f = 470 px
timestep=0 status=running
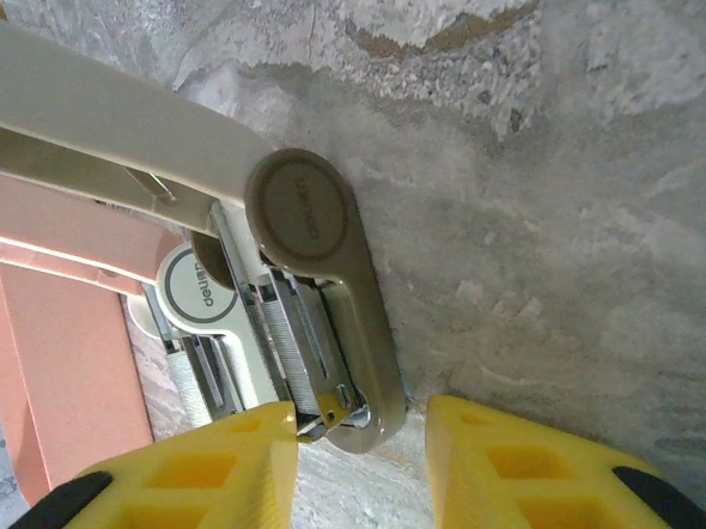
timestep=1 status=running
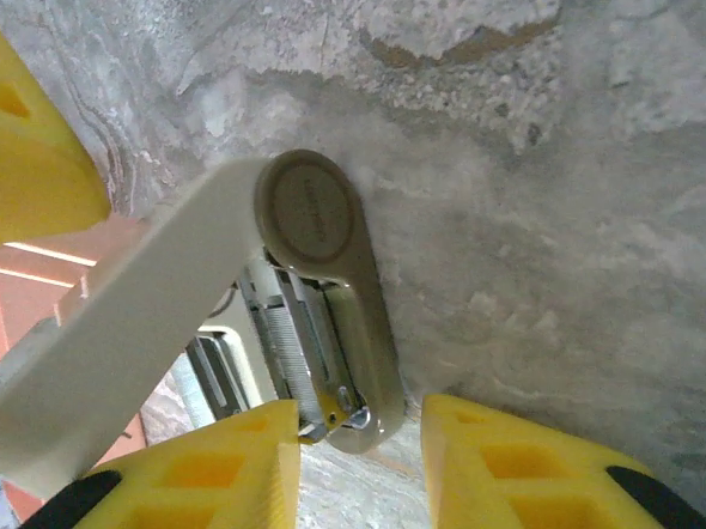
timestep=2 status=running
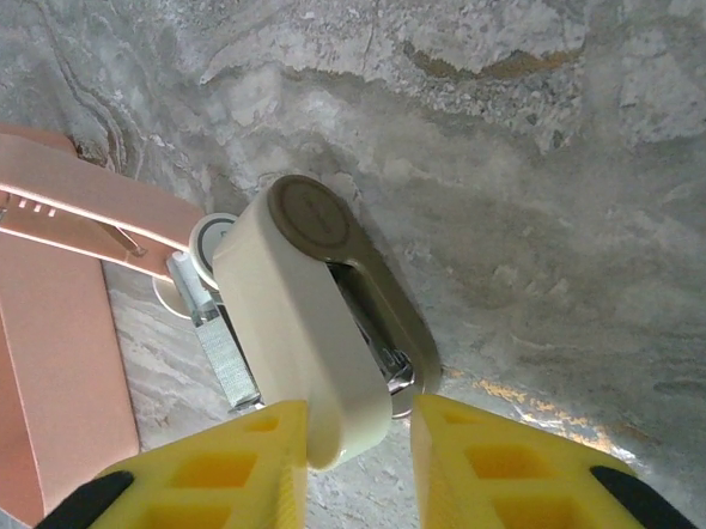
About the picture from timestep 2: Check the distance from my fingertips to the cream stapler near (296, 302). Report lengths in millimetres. Around 27 mm, I'd say.
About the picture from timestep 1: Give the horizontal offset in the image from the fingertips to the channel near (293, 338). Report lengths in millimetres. Should be 13 mm to the left.
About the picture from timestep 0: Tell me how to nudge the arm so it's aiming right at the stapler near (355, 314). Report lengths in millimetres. Go 1 mm to the left and 19 mm up.
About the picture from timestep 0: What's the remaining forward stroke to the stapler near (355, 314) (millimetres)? 10 mm forward.
